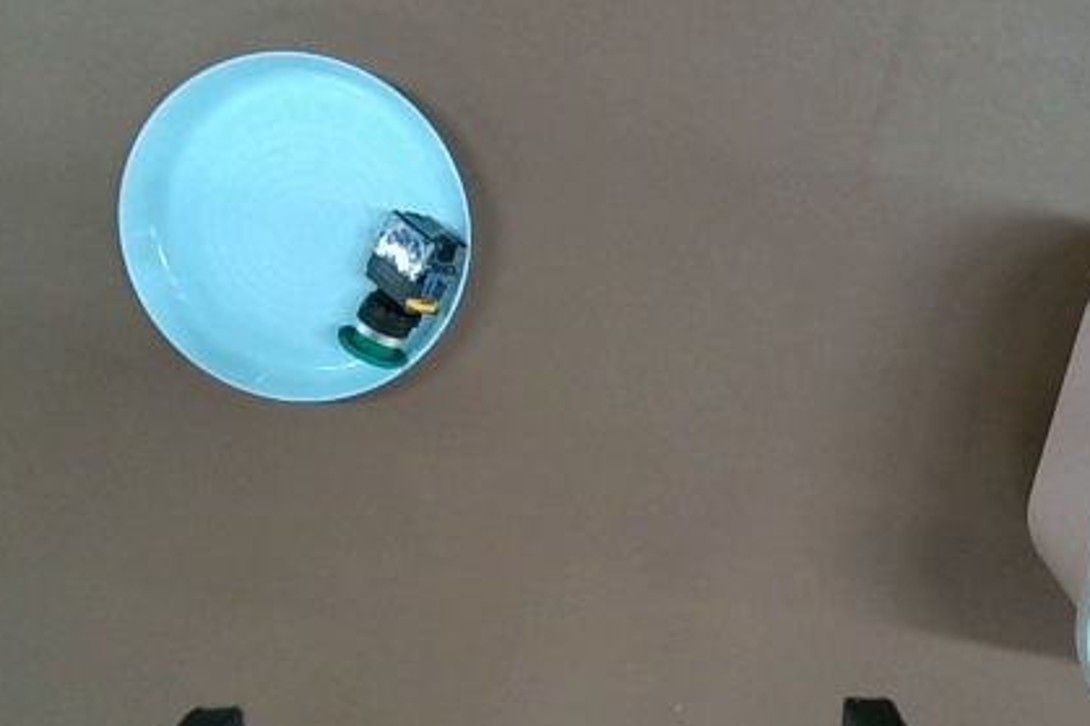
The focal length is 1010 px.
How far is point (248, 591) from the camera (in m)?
0.597
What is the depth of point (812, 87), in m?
0.532
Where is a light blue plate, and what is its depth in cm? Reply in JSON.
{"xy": [269, 170], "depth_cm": 53.8}
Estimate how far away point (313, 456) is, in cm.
57.7
